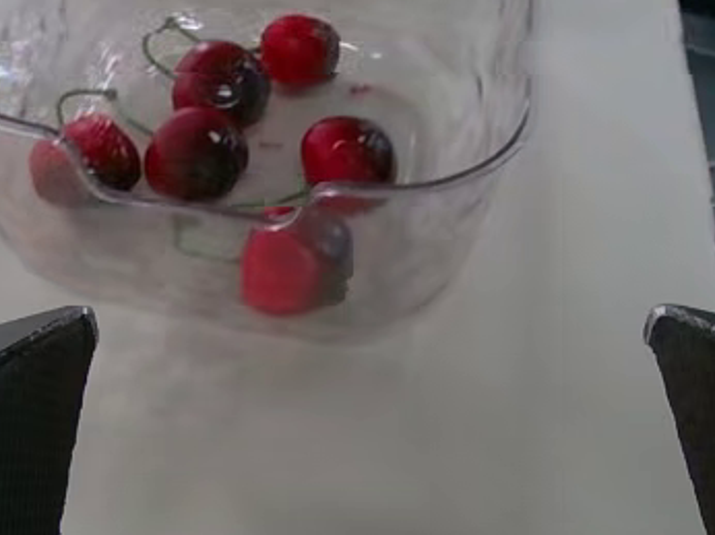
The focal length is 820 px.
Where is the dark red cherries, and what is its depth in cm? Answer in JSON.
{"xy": [199, 153], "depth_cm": 24.5}
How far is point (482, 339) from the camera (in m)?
0.236
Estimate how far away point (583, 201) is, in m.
0.273
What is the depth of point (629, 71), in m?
0.320
